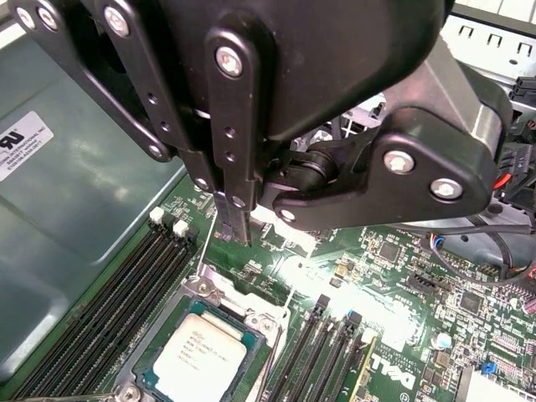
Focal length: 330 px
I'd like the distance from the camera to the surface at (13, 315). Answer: roughly 7.1 inches
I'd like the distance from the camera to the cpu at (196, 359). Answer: roughly 7.4 inches
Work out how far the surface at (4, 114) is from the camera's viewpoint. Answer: roughly 5.0 inches
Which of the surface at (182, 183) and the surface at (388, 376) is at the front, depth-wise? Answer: the surface at (388, 376)
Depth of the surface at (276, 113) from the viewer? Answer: roughly 3.1 inches
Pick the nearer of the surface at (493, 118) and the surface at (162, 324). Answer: the surface at (493, 118)
